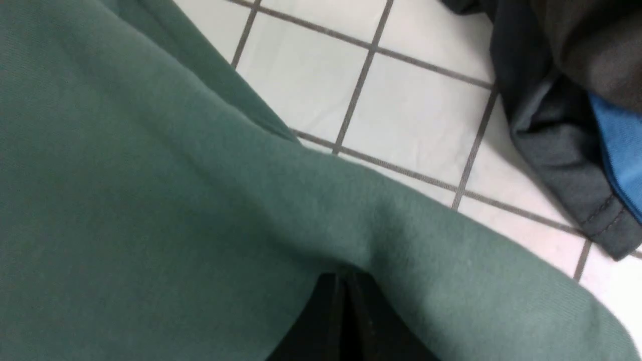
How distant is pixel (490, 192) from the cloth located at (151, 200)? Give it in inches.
4.9 inches
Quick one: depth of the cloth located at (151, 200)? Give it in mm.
162 millimeters
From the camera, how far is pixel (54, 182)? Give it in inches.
6.4 inches
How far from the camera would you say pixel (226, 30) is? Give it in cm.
18.5 centimeters
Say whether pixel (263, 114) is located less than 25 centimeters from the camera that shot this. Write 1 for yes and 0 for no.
1
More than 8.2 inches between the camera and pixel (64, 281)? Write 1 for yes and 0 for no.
0
